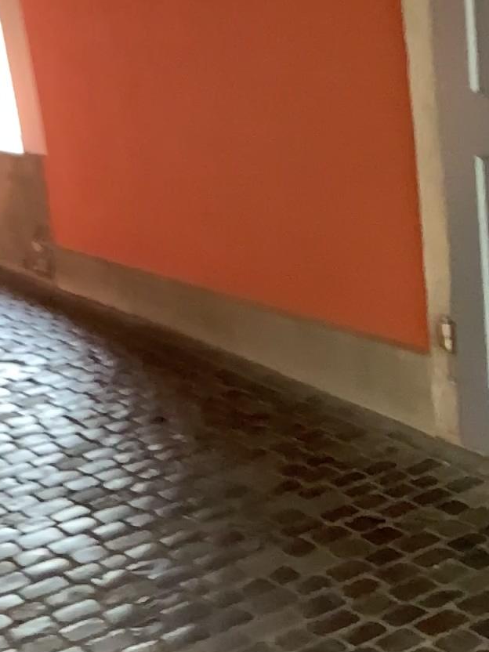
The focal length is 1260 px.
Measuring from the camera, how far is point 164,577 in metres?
3.07

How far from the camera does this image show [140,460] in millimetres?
3842

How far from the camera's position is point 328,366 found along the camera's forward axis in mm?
4200

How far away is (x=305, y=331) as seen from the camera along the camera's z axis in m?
4.31

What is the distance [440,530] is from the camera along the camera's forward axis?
3128mm

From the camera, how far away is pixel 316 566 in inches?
119

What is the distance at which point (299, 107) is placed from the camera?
4.05 metres

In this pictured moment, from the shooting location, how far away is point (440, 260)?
11.7 feet

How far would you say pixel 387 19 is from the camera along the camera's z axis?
3.57 meters
